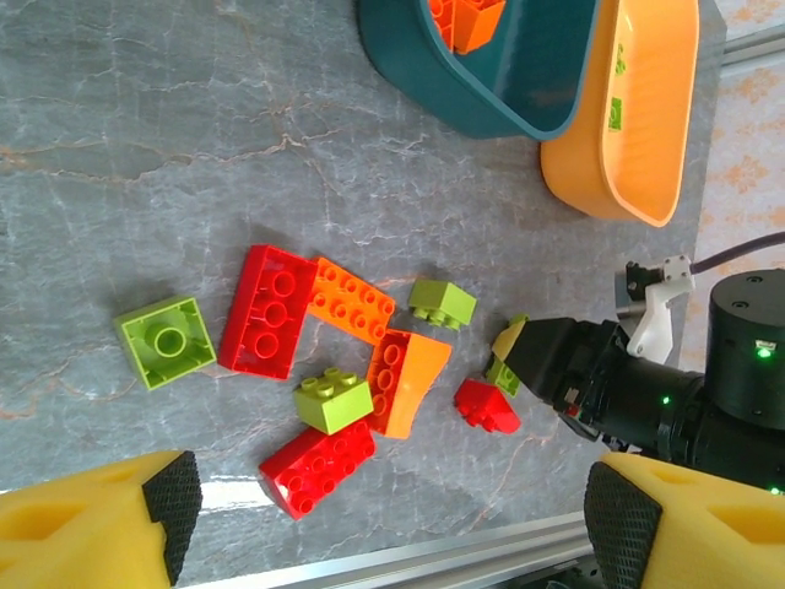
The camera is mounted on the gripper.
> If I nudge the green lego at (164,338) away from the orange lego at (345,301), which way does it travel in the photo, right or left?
left
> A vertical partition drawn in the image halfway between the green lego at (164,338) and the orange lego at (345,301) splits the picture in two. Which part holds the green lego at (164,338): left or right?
left
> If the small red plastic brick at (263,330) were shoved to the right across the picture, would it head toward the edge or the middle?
the middle
